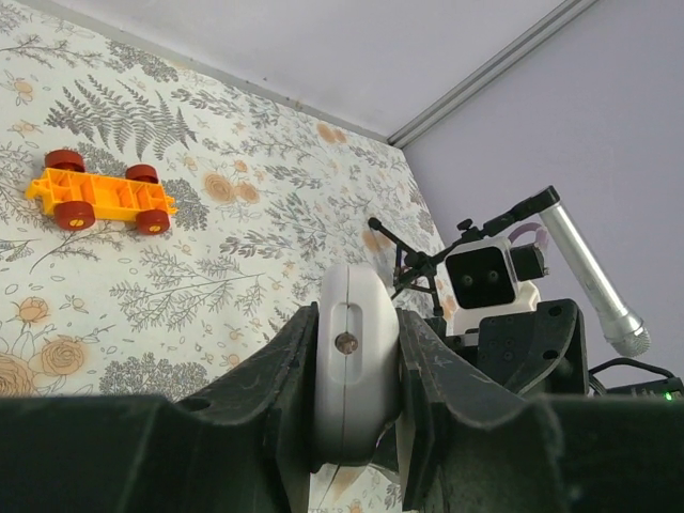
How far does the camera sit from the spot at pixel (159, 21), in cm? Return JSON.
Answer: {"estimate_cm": 55.9}
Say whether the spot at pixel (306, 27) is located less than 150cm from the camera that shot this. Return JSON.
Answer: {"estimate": true}
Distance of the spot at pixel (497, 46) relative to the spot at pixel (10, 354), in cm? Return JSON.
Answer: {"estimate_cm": 83.9}
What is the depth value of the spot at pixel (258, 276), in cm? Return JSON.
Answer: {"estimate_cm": 50.7}
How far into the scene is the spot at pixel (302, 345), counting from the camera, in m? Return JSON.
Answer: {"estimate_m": 0.108}
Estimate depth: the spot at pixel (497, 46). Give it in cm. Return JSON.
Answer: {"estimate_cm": 81.7}
